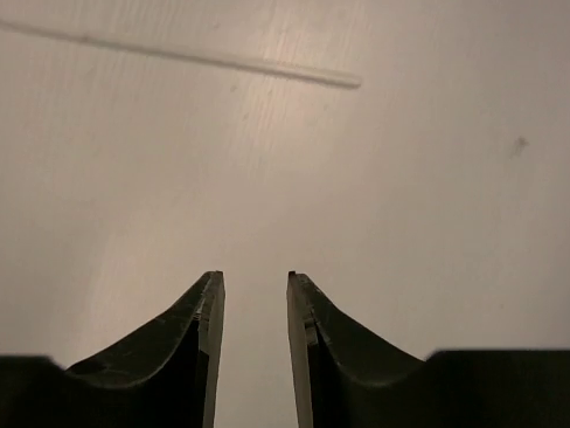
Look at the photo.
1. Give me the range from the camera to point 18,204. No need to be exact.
About 265 mm.
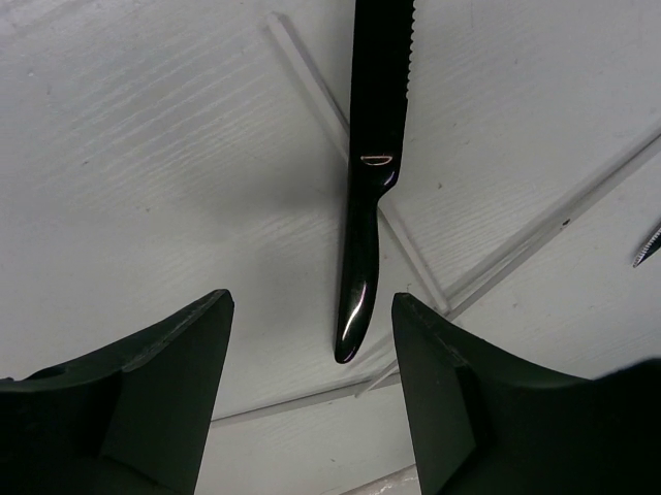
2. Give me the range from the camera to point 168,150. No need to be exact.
About 146 mm.
